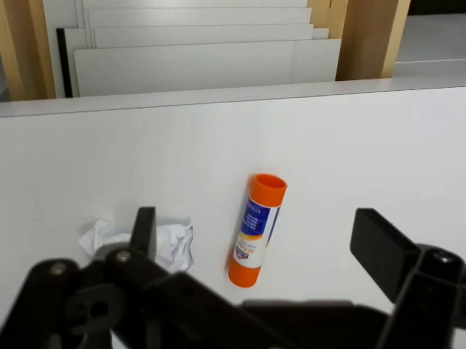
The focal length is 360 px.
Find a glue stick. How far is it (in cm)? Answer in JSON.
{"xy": [268, 187], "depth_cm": 28.2}
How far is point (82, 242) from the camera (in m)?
0.284
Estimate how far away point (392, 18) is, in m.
0.344
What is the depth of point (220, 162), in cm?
29.0
